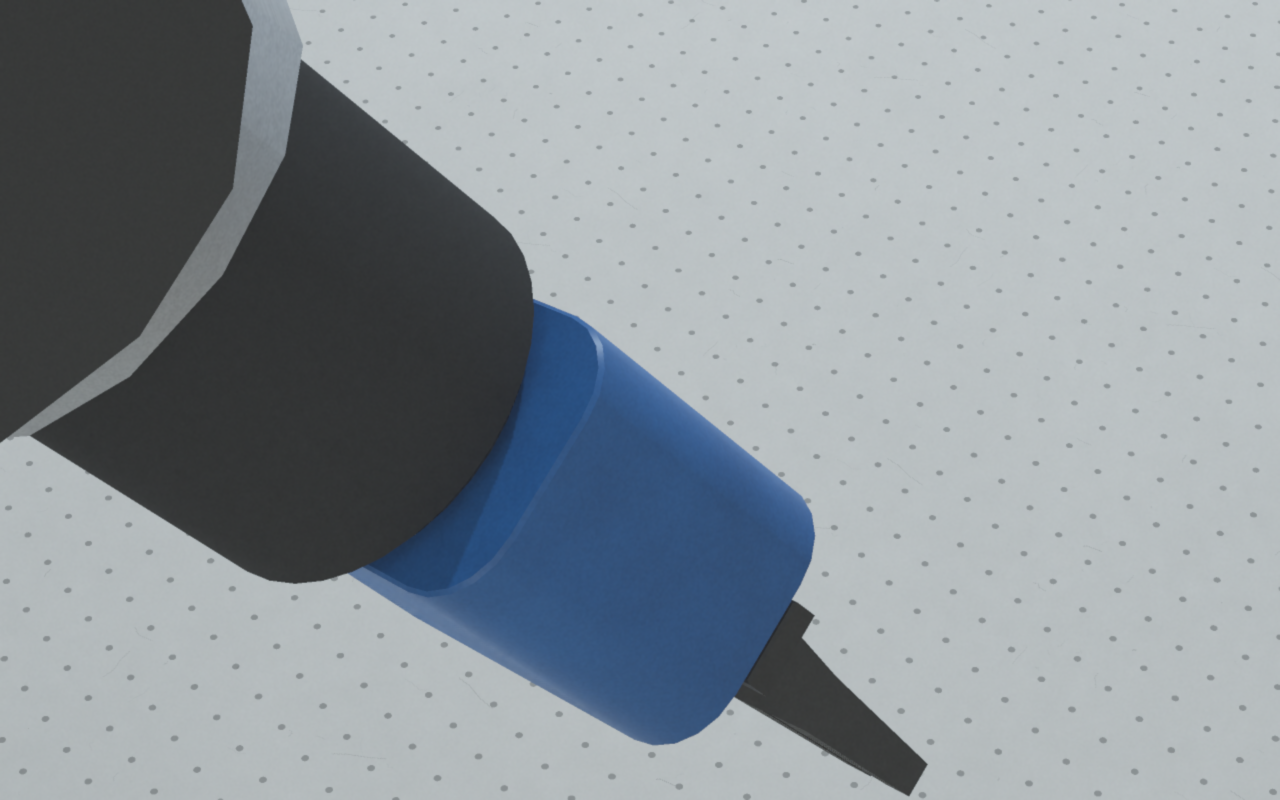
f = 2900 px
- Depth estimate for the surface at (83, 38), please. (Unit: millimetres) No need to be exact. Reply in plain English.
- About 331 millimetres.
- Which is the far one, the surface at (858, 368) or the surface at (345, 234)? Reply in plain English.
- The more distant is the surface at (858, 368).
- I'd like to know the distance between the surface at (174, 468) and the surface at (525, 252). (Unit: millimetres) No need to be exact. Reply in plain English.
- Best guess: 575 millimetres.
- farther from camera: the surface at (802, 726) or the surface at (242, 583)? Reply in plain English.
- The surface at (242, 583), I'd say.
- What is the Euclidean distance between the surface at (242, 583) and the surface at (802, 726)? (Unit: millimetres) No need to be exact. Reply in plain English.
- Straight line: 391 millimetres.
- Is the surface at (525, 252) located more distant from the camera compared to the surface at (174, 468)? (Y/N)
- Y
